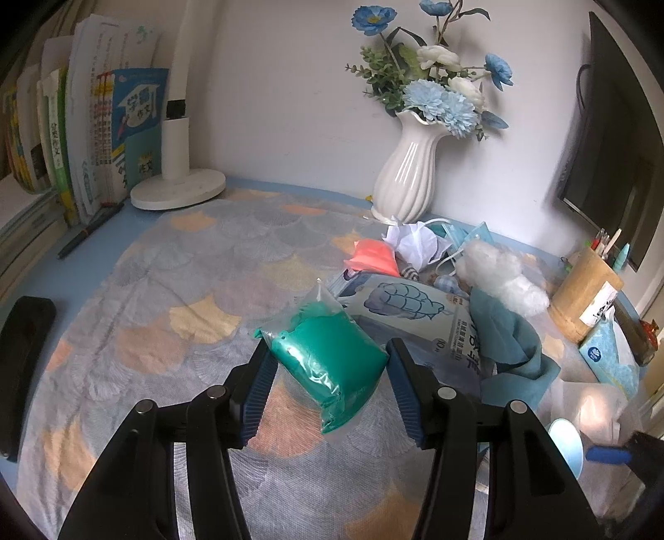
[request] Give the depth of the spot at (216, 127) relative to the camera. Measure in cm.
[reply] Its depth is about 35.2 centimetres.
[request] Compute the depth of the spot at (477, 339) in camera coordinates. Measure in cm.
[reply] 14.5 centimetres.
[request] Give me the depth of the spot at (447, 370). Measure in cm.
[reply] 12.8 centimetres or so.
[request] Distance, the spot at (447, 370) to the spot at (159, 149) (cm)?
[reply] About 51.9 centimetres apart.
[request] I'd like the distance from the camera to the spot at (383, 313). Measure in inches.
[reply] Roughly 6.2 inches from the viewpoint.
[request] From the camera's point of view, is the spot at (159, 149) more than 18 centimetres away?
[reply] yep
